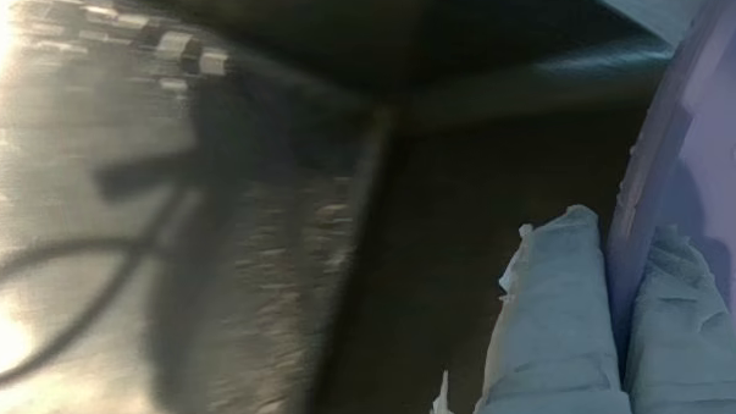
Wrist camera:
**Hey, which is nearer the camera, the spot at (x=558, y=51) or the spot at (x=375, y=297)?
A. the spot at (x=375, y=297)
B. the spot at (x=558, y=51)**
B

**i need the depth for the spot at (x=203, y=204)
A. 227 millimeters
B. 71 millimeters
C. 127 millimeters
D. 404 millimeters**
D

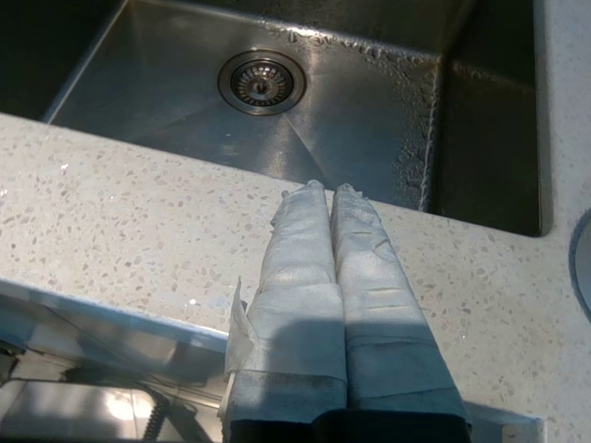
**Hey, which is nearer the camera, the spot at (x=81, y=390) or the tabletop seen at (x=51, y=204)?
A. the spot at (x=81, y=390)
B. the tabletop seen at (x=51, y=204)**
B

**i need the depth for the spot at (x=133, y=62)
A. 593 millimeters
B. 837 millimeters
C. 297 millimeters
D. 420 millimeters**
A

